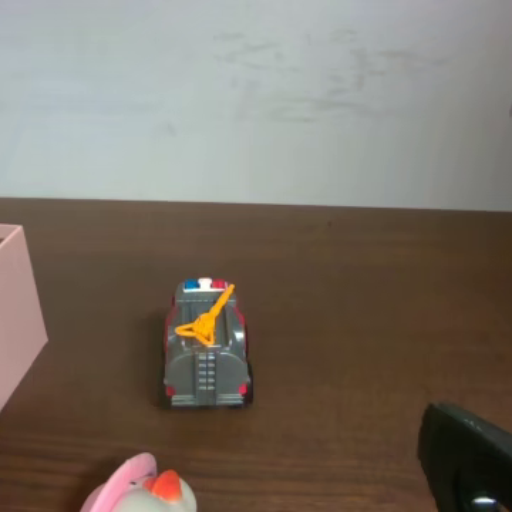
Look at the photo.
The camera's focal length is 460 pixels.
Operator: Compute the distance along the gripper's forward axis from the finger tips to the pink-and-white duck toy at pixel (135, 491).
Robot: around 82 mm
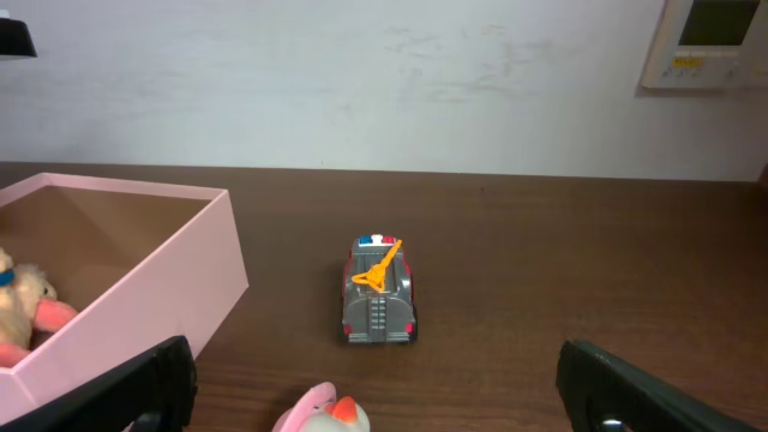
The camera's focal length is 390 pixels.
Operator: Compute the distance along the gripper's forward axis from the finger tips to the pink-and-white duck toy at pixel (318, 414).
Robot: around 82 mm
